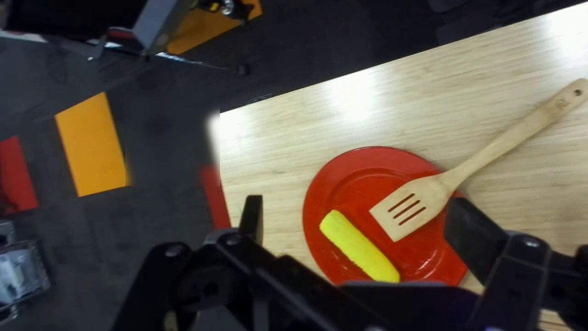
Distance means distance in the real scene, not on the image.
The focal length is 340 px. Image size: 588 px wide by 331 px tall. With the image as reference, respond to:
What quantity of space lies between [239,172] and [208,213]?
1304 mm

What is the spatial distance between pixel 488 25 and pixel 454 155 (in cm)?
90.4

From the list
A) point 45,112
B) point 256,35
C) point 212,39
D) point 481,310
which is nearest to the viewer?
point 481,310

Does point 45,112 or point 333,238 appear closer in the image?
point 333,238

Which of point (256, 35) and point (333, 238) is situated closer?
point (333, 238)

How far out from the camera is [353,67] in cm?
138.2

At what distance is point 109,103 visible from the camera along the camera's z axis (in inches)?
84.44

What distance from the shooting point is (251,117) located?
2.039 feet

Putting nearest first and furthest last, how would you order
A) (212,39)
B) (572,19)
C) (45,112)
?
(572,19) → (212,39) → (45,112)

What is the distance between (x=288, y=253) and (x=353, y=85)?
324mm

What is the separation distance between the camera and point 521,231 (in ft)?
1.461

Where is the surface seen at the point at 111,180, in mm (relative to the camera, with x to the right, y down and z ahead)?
(-1224, 89, 2266)

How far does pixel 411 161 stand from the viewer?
0.480 metres

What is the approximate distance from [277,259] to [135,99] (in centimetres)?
218.3

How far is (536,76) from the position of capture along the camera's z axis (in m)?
0.411

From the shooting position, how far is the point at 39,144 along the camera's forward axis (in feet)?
8.599

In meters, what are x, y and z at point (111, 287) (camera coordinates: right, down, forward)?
(-1.332, 0.881, 2.468)

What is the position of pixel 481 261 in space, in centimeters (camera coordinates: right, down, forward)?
(7.3, 3.7, 13.1)

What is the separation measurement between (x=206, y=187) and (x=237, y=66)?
68.2 centimetres

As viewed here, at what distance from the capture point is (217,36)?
168.0cm

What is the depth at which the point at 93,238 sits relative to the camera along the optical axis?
2501mm

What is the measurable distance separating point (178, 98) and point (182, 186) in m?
0.502

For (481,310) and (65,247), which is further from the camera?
(65,247)
